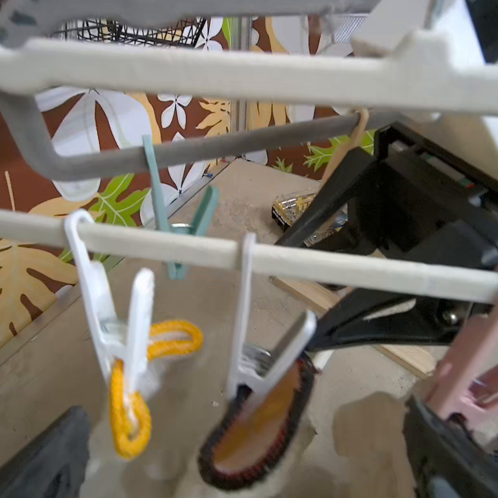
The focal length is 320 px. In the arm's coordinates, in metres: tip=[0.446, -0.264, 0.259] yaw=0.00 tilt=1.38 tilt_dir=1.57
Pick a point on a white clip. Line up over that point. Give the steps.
White clip: at (258, 369)
Spot straight below the gripper: below the image
Gap right in the image ≈ 0.004 m
Gap up in the image ≈ 0.036 m
Image right, in the arm's axes = (cos(yaw), sin(yaw)) = (cos(0.00), sin(0.00)) = (1.000, 0.000)
Image up, in the arm's axes = (-sin(yaw), cos(yaw)) = (0.000, 1.000)
Move = gap right × image right + gap up × image up = 0.004 × (1.000, 0.000) + 0.036 × (0.000, 1.000) = (0.004, 0.036) m
Goal = tip + move = (0.446, -0.264) + (0.004, 0.036) = (0.450, -0.228) m
Length of the move = √(0.004² + 0.036²) = 0.036 m
Already lined up (within 0.02 m)? 0.036 ≥ 0.02, so no
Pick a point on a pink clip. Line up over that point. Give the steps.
Pink clip: at (463, 394)
Spot straight below the gripper: below the image
Gap right in the image ≈ 0.080 m
Gap up in the image ≈ 0.018 m
Image right, in the arm's axes = (cos(yaw), sin(yaw)) = (cos(0.00), sin(0.00)) = (1.000, 0.000)
Image up, in the arm's axes = (-sin(yaw), cos(yaw)) = (0.000, 1.000)
Move = gap right × image right + gap up × image up = 0.080 × (1.000, 0.000) + 0.018 × (0.000, 1.000) = (0.080, 0.018) m
Goal = tip + move = (0.446, -0.264) + (0.080, 0.018) = (0.526, -0.246) m
Length of the move = √(0.080² + 0.018²) = 0.082 m
Already lined up (within 0.02 m)? 0.082 ≥ 0.02, so no
